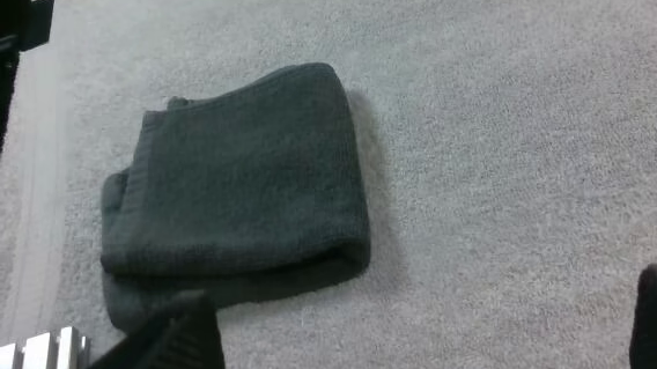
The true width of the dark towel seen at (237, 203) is 13.7cm.
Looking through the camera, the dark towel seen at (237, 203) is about 34.4cm away.
